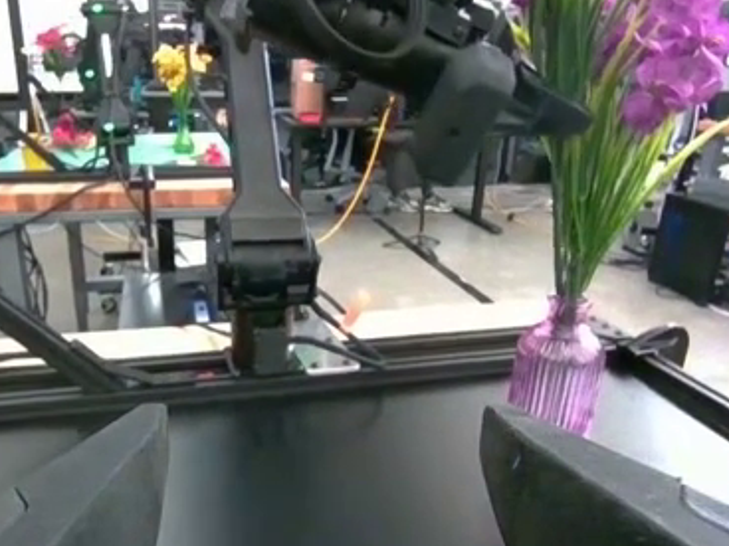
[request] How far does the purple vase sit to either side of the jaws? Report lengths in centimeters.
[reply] 18.2 right
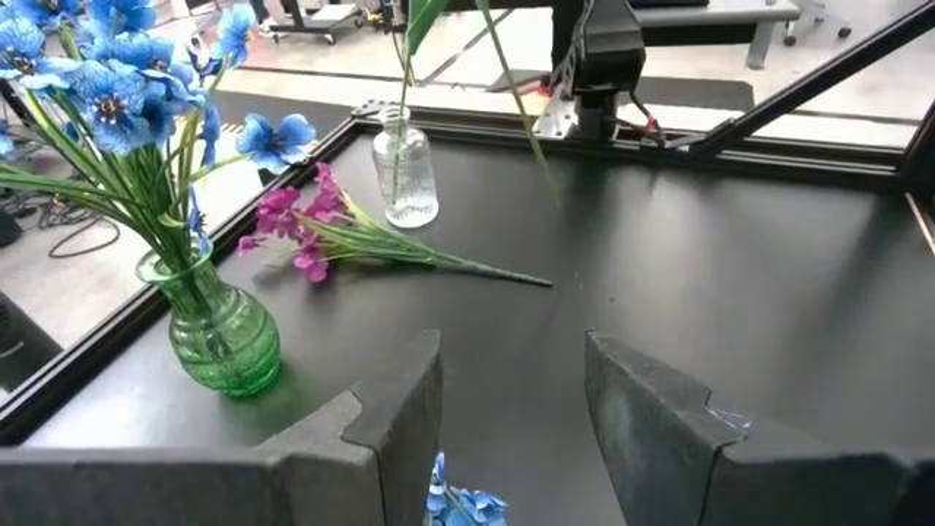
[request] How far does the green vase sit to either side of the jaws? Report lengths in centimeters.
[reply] 19.5 left
